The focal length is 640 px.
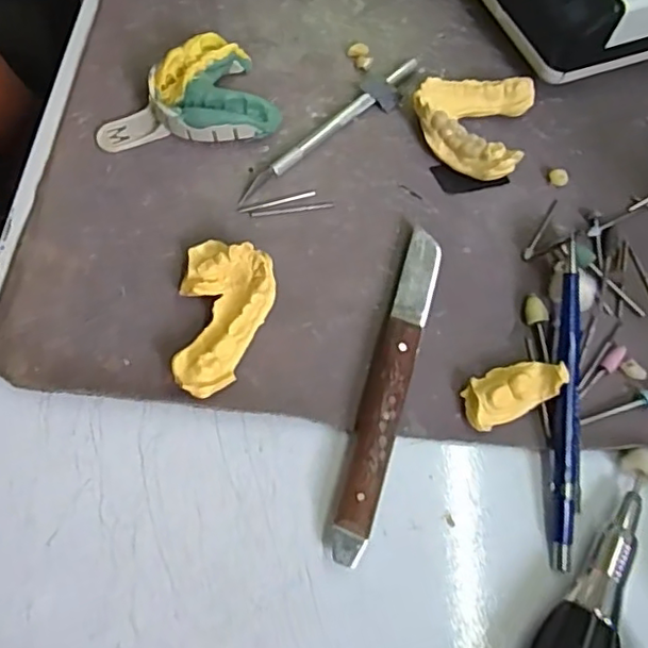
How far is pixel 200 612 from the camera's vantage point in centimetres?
27.4

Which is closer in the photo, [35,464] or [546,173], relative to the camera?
[35,464]

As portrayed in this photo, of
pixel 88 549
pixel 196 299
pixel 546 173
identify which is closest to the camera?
pixel 88 549

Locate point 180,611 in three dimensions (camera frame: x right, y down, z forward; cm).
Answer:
(-5.8, 10.7, 27.3)

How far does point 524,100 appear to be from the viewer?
0.344m

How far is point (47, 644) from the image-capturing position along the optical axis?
266 millimetres

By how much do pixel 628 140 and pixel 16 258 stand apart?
34.1cm

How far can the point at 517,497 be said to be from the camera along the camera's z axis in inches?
11.68

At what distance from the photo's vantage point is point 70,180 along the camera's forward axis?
0.329 metres

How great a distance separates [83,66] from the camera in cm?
35.2

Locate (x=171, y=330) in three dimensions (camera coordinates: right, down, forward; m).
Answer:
(-0.074, 0.000, 0.306)

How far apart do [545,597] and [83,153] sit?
11.84 inches

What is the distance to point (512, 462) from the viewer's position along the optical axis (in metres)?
0.300

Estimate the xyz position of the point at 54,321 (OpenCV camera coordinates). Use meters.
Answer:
(-0.130, -0.003, 0.302)

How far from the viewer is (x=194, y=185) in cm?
33.2

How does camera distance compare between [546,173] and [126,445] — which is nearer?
[126,445]

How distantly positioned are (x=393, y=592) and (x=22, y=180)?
0.879ft

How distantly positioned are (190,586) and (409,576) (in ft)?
0.284

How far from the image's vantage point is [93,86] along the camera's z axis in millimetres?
349

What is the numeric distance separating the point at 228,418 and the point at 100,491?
0.061 meters

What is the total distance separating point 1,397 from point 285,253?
0.486 feet

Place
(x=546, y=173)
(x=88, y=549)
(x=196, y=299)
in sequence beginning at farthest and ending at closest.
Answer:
(x=546, y=173)
(x=196, y=299)
(x=88, y=549)
